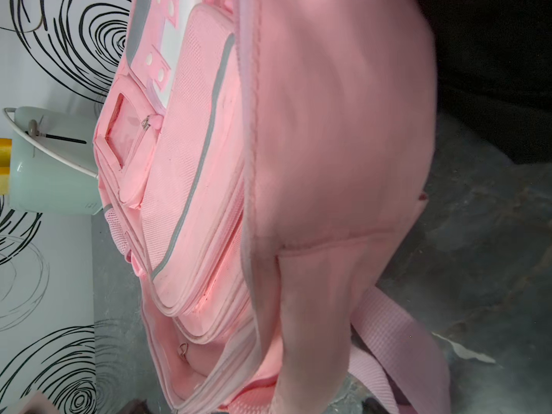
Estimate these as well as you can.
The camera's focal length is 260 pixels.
Prompt: Estimate the camera's range to the spot at pixel x=527, y=295.
Response: Depth: 11.5 centimeters.

Prompt: Can you tell if the spot at pixel x=82, y=264 is closer to the camera than the spot at pixel x=474, y=194?
Response: no

Prompt: Please give distance of the spot at pixel x=82, y=264 from the spot at pixel x=143, y=28.
Response: About 56.5 centimeters apart.

Prompt: In terms of depth, which comes first from the camera: the spot at pixel x=143, y=28 or the spot at pixel x=47, y=175?
Response: That's the spot at pixel x=143, y=28.

Prompt: If I'm looking through this camera, how far away is the spot at pixel x=472, y=161?
Response: Somewhere near 12.2 centimeters.

Prompt: I want to know how far the spot at pixel x=225, y=311 is from the camera.
Response: Around 13.8 centimeters.

Prompt: What's the as-the-crow-flies distance from the spot at pixel x=472, y=161 to the spot at pixel x=527, y=295?
Response: Around 5.5 centimeters, point to point.

Prompt: Now find how far the spot at pixel x=474, y=194 is from the spot at pixel x=47, y=175.
Response: 47.2 centimeters

